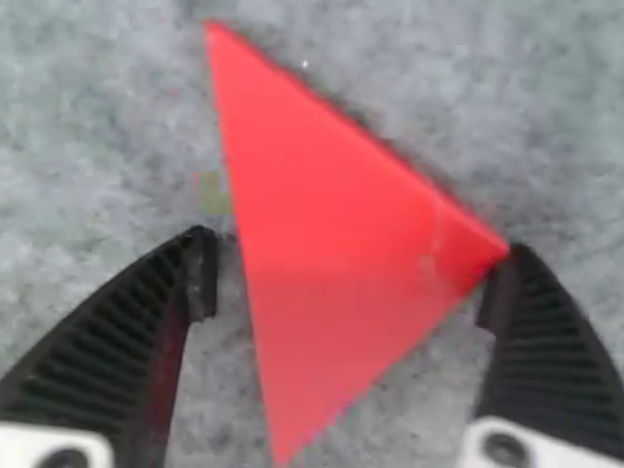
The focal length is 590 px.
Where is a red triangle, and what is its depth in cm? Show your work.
Pixel: (360, 255)
Edge pixels: (241, 243), (460, 208)
Apparent span = √((460 - 241)² + (243 - 208)²) = 222 px
True span ≈ 3.7 cm
Distance = focal length × true span / apparent span = 590 × 3.7 / 222 = 9.8 cm
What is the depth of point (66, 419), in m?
0.08
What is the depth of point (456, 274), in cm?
10.2
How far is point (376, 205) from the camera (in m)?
0.09
